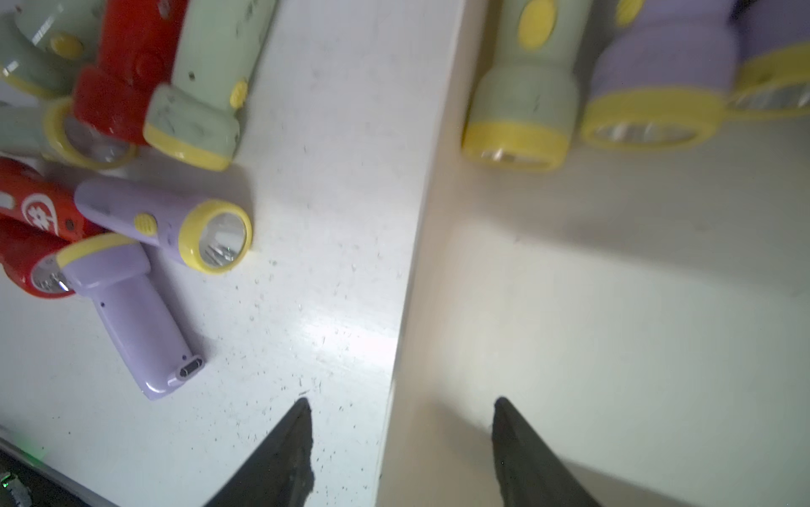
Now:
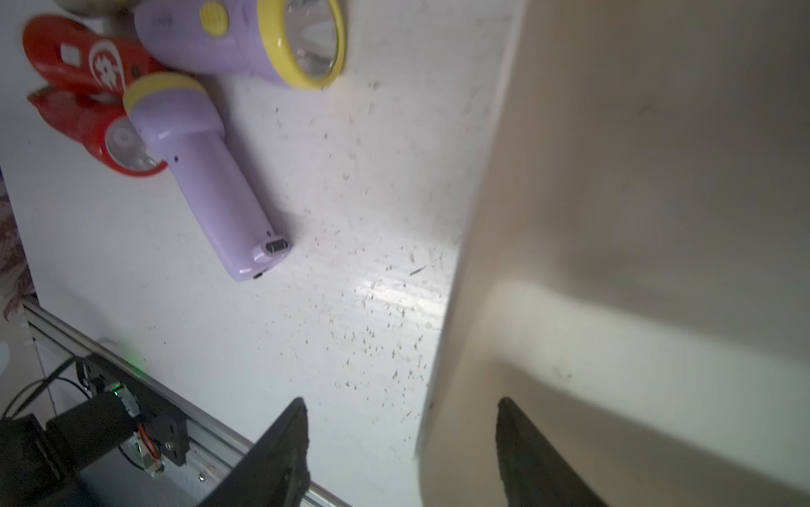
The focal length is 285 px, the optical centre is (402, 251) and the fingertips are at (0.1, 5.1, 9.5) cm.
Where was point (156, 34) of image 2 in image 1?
[93, 213]
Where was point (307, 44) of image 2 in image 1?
[218, 243]
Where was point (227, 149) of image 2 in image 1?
[151, 284]
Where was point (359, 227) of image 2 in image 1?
[261, 356]
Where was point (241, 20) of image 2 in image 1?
[164, 237]
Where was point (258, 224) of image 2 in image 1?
[175, 351]
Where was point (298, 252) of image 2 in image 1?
[210, 367]
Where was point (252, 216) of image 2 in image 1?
[169, 346]
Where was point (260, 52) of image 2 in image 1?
[177, 257]
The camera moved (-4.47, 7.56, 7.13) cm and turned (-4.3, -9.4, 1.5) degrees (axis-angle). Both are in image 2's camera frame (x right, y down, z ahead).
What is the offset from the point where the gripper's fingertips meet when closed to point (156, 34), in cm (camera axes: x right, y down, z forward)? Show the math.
Match in image 1: (93, 213)
Lens distortion: small
Without the rotation = (93, 213) rotated by (4.3, 9.4, -1.5) degrees = (177, 204)
Shift in y = 204 - 34 = 170 px
Pixels from centre = 204 - 251 = -47 px
Depth = (focal length * move down - pixels from centre * move ahead) / shift = (285 * 7.56 - (-47) * 7.13) / 170 = (2154.6 - (-335.11)) / 170 = 2489.71 / 170 = 14.6 cm
Right of the camera ≈ -12.7 cm
Down from the camera ≈ -10.4 cm
From the fingertips = (right, down, depth) - fingertips = (-12.7, -10.4, 14.6) - (0.1, 5.1, 9.5) = (-12.8, -15.5, 5.1) cm
Would closing now pinch that exact spot? no
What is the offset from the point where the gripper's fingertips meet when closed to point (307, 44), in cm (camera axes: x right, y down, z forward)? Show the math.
Match in image 1: (218, 243)
Lens distortion: small
Without the rotation = (218, 243) rotated by (4.3, 9.4, -1.5) degrees = (277, 227)
Shift in y = 227 - 44 = 183 px
Pixels from centre = 227 - 251 = -24 px
Depth = (focal length * move down - pixels from centre * move ahead) / shift = (285 * 7.56 - (-24) * 7.13) / 183 = (2154.6 - (-171.12)) / 183 = 2325.72 / 183 = 12.7 cm
Right of the camera ≈ -4.2 cm
Down from the camera ≈ -8.6 cm
From the fingertips = (right, down, depth) - fingertips = (-4.2, -8.6, 12.7) - (0.1, 5.1, 9.5) = (-4.3, -13.7, 3.2) cm
Would closing now pinch that exact spot? no
